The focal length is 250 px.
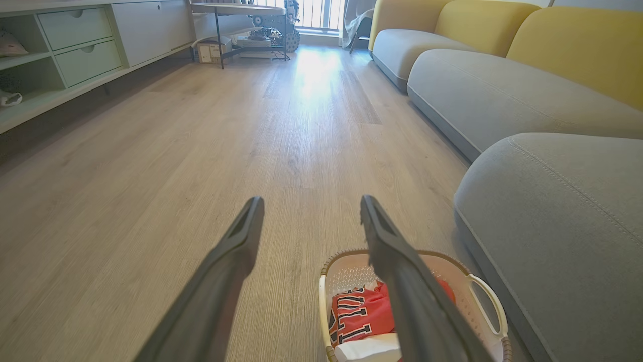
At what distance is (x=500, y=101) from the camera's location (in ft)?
2.77

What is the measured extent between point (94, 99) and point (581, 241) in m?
2.06

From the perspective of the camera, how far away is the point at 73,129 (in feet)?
3.57

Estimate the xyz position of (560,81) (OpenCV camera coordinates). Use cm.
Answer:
(98.5, -37.7, 94.5)

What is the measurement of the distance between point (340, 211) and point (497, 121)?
0.64 metres

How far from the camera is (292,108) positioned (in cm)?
144.8

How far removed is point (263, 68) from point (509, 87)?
1871 millimetres

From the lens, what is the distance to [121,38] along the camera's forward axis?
1.22 meters

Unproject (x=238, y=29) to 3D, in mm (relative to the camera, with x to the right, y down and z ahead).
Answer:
(-747, -1344, 2246)

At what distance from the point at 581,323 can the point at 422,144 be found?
0.93 m

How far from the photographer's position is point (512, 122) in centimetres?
78.1

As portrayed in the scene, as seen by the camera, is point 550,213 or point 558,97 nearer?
point 550,213

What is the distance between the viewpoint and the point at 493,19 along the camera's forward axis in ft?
5.30

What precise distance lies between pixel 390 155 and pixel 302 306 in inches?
29.38

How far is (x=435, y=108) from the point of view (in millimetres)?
1253

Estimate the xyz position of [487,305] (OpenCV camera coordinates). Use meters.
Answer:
(0.292, 0.228, 0.410)

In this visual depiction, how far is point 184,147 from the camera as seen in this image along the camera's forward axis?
1020 millimetres

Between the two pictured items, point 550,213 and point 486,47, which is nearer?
point 550,213

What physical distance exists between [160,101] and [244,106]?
489 mm

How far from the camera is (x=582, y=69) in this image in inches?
40.64

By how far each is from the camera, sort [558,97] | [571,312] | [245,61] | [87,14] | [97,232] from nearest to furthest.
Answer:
[571,312] → [97,232] → [558,97] → [87,14] → [245,61]

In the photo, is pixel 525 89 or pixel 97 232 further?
pixel 525 89

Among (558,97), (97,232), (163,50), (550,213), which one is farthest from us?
(163,50)
